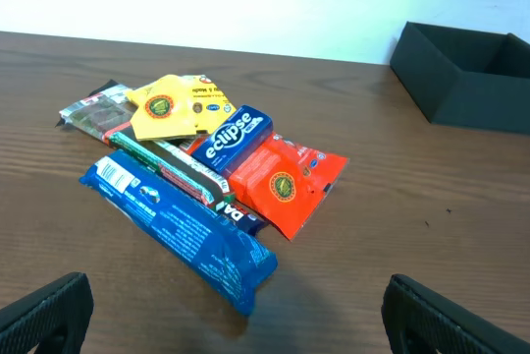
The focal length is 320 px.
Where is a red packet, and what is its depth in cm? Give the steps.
Pixel: (282, 182)
Endpoints: (255, 151), (321, 201)
Apparent span = √((321 − 255)² + (201 − 151)²) = 83 px
Actual span ≈ 7.8 cm
Distance from the camera = focal length × actual span ÷ apparent span = 320 × 7.8 ÷ 83 = 30.1 cm
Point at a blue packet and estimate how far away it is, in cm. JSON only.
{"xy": [218, 250], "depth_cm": 22.7}
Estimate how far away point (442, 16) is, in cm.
57.3
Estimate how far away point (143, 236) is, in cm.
27.2
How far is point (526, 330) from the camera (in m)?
0.24
